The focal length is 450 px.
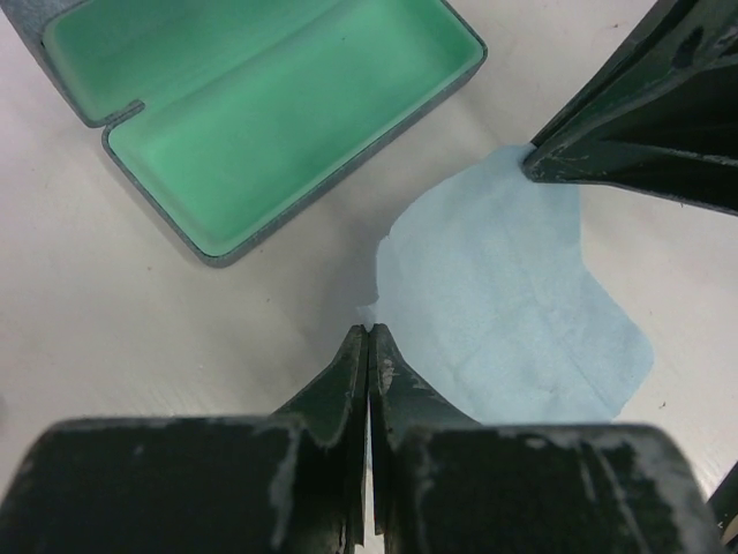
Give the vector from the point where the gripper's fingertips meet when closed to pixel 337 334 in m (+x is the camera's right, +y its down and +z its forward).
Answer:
(-0.013, 0.004, 0.032)

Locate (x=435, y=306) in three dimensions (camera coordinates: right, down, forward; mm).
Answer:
(23, 12, 176)

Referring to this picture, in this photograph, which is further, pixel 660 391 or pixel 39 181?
pixel 660 391

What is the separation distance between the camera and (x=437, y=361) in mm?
178

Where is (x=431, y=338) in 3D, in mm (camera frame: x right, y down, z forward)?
(22, 25, 176)

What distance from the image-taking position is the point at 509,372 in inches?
7.40

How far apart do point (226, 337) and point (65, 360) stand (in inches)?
2.17

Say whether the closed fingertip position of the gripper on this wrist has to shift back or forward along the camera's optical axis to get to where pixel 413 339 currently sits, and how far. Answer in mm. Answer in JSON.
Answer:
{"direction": "forward", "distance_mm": 23}

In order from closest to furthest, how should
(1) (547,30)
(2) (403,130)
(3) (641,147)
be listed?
(3) (641,147) < (2) (403,130) < (1) (547,30)

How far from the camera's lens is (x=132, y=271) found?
168 mm

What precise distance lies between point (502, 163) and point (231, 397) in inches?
5.61

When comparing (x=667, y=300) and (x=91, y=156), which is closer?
(x=91, y=156)

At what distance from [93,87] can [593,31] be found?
0.817 ft

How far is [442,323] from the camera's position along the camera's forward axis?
0.585ft

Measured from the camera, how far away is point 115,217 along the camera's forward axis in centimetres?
17.1

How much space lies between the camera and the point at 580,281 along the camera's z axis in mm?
202

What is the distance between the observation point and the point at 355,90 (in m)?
0.20

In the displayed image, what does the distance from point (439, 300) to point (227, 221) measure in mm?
90

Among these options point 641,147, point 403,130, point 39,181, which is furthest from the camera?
point 403,130

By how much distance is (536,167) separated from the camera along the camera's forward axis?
169 mm

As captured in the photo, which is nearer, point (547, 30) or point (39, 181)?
point (39, 181)

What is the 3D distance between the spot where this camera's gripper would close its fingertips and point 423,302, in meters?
0.03

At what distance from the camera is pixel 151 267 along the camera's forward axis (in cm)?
17.0

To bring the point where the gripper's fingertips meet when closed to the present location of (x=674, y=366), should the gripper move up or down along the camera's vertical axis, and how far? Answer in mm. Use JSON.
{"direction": "down", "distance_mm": 24}

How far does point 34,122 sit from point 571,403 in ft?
0.81

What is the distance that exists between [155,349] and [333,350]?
66 millimetres

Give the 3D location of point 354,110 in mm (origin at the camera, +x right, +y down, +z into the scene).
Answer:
(-10, -75, 203)
